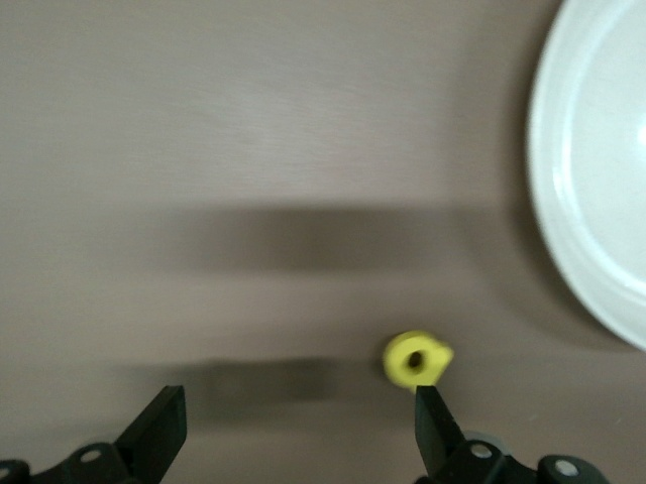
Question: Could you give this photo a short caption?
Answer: A robot gripper hovers near a small yellow piece with a hole, with part of a white dish nearby.

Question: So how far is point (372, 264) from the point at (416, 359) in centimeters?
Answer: 5.0 centimetres

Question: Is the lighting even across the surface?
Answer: No, soft dark shadows fall across parts of it.

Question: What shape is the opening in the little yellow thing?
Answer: It's a small, roughly round hole.

